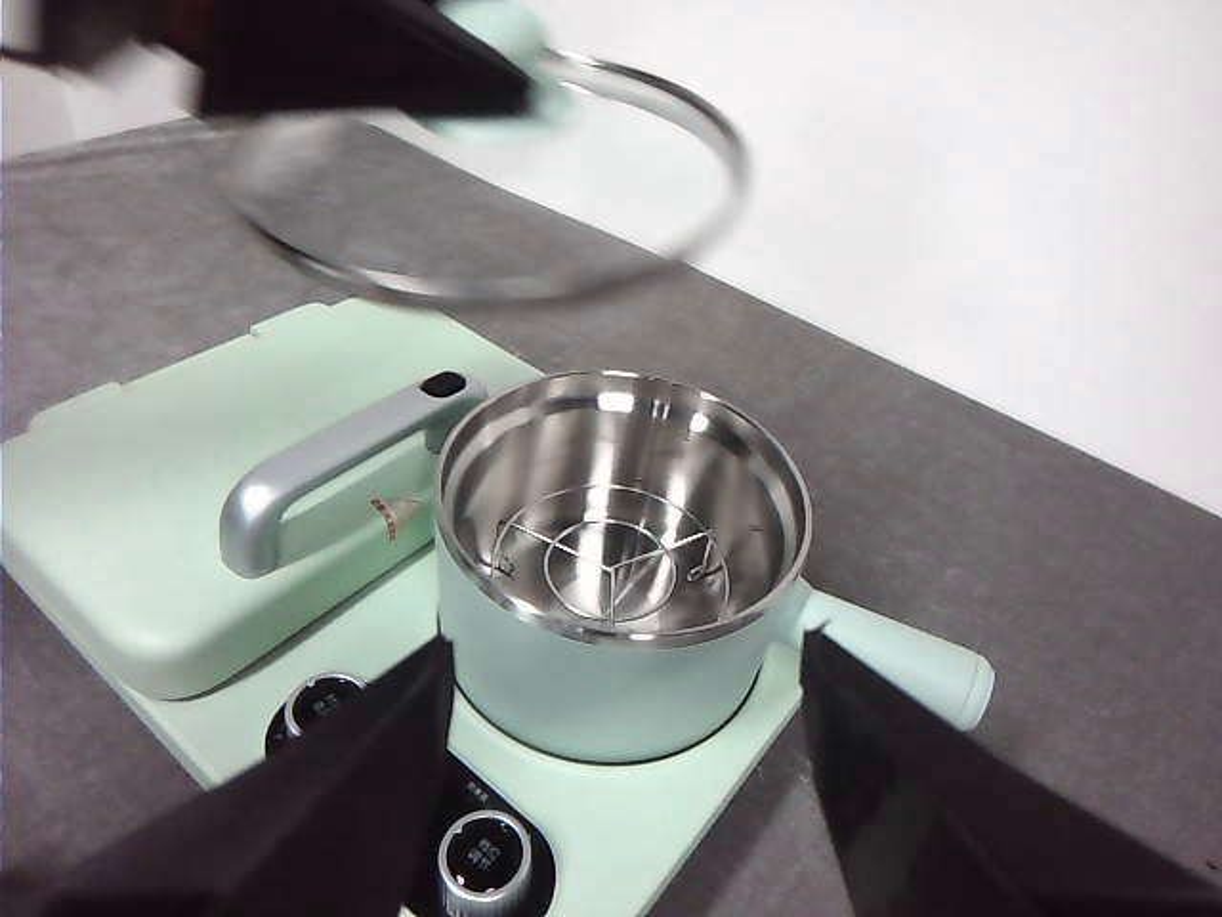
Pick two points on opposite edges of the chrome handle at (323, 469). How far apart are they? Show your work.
True size ≈ 12.7 cm
Endpoints: (221, 553), (445, 371)
Size in the image = sqrt((445 - 221)^2 + (553 - 371)^2) = 289 px
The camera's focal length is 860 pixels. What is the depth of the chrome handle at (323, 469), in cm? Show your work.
Depth = focal length * true size / size in the image = 860 * 12.7 / 289 = 37.8 cm
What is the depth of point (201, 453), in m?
0.409
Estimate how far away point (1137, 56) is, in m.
0.530
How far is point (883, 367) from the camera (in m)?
0.710
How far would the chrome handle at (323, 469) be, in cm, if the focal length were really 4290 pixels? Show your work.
Depth = focal length * true size / size in the image = 4290 * 12.7 / 289 = 188.5 cm
